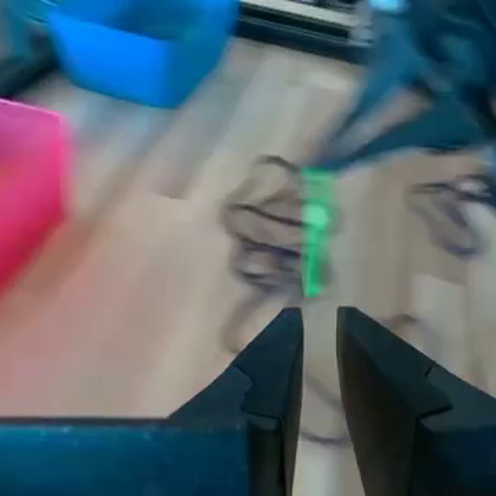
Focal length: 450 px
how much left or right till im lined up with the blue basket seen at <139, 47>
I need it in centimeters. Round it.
13 centimeters to the left
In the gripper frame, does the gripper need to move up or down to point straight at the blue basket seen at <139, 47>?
up
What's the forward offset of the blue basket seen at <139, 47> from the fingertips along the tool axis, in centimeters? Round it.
32 centimeters
